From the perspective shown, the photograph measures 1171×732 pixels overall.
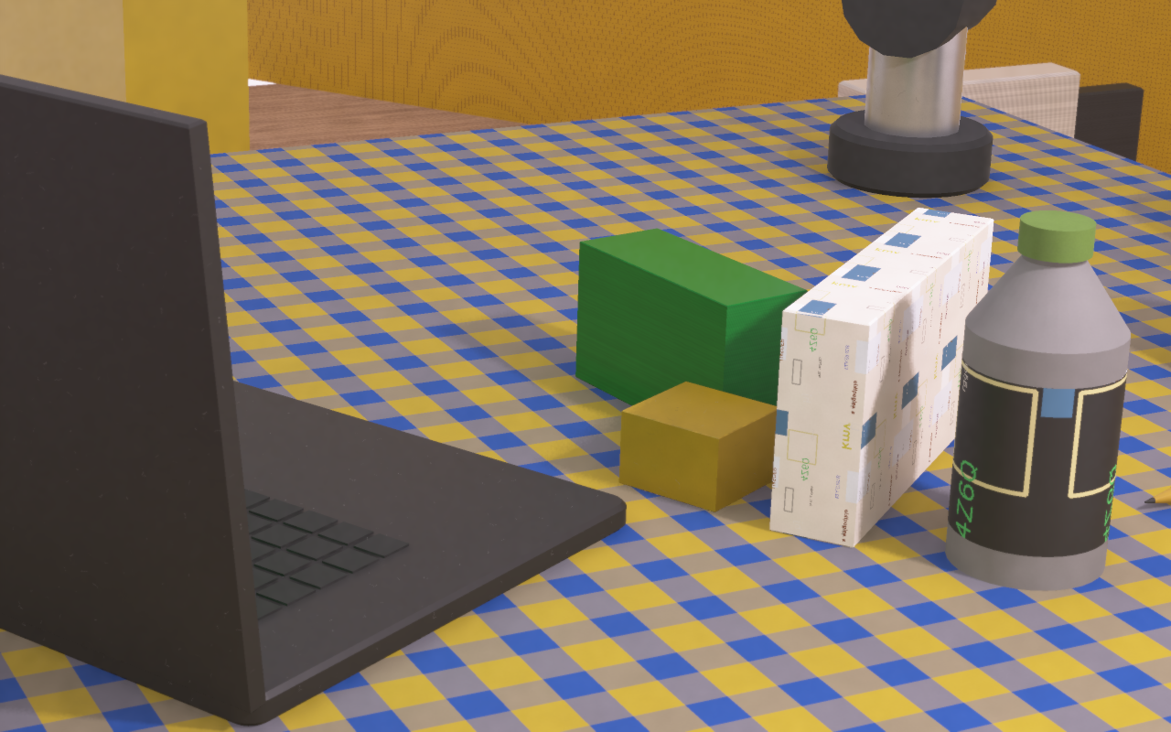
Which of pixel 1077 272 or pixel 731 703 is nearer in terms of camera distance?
pixel 731 703

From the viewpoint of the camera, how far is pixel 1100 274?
138.9cm

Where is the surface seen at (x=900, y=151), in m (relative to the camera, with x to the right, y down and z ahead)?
(0.200, -0.136, 1.521)

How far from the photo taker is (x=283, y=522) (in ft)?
3.23

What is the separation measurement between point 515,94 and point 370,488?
171.17 inches

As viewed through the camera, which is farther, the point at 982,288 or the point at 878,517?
the point at 982,288

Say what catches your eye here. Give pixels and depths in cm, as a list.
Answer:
- box [874,374]: 99.1 cm
- bottle [1039,416]: 94.8 cm

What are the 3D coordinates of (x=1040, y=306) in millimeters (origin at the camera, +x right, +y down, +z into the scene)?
(180, -24, 945)

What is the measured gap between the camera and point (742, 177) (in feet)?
5.14

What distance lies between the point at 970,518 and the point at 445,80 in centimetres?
450.0

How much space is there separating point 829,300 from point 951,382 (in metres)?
0.13

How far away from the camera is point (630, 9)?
5.12 meters

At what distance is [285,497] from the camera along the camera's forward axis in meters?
1.01

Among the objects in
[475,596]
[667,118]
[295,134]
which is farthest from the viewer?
[295,134]

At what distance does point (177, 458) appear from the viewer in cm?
81.0

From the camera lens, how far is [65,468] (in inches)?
33.43

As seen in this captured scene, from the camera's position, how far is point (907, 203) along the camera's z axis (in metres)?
1.52

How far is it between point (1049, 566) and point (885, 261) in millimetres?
164
